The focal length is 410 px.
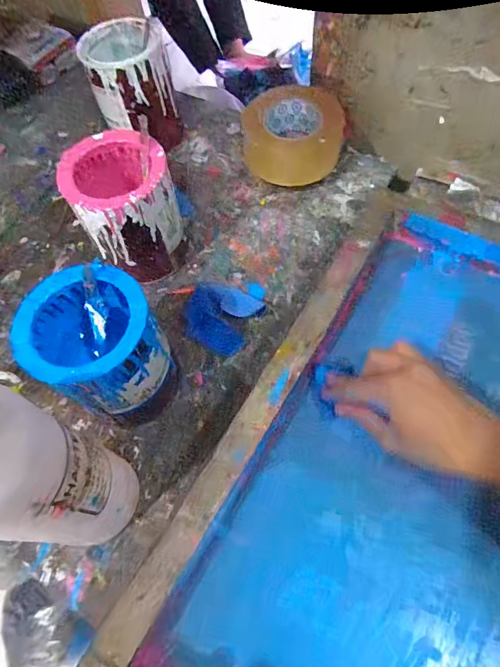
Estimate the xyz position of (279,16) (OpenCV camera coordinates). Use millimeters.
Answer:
(107, -1158, 1513)

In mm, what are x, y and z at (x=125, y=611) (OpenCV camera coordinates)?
(-88, 198, 295)

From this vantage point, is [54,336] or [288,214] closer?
[54,336]

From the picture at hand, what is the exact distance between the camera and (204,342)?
477mm

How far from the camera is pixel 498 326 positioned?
453mm

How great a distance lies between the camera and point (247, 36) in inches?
58.91

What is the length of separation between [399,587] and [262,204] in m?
0.462

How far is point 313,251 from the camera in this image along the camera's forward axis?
1.734ft

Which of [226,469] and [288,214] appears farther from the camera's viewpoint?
[288,214]

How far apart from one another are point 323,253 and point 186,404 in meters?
0.253

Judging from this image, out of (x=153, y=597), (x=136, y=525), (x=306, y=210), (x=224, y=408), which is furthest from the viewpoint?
(x=306, y=210)

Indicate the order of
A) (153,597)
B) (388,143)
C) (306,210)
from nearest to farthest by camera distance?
1. (153,597)
2. (306,210)
3. (388,143)

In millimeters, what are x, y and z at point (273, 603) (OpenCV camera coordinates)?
(19, 218, 334)

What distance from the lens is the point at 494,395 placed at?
0.409 meters

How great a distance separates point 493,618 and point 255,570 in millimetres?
187

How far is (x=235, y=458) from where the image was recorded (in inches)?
13.81

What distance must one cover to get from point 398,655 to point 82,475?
27.7cm

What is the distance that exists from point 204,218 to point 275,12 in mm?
1398

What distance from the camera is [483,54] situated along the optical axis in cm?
49.7

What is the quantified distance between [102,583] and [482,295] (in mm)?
490

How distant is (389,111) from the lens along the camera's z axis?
23.38 inches

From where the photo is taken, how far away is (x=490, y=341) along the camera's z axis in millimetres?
443

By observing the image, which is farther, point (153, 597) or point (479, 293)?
point (479, 293)
